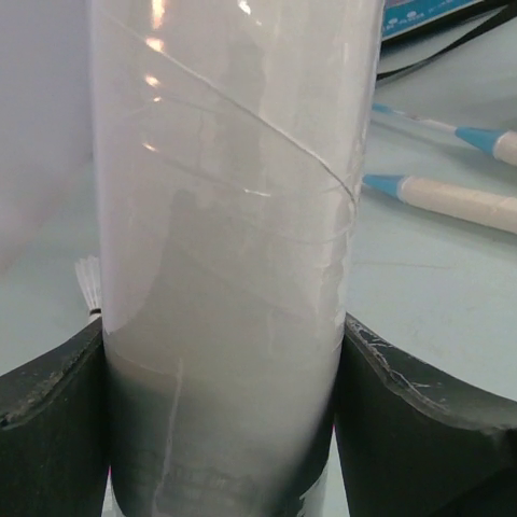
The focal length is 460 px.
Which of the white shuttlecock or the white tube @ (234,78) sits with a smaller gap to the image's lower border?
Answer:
the white shuttlecock
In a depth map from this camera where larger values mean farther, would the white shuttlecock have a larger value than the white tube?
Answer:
yes
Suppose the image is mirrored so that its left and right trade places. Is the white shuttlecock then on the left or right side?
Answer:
right
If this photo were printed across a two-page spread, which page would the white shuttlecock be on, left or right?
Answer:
left
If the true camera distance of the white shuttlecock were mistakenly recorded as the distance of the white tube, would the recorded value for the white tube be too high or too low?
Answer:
too high
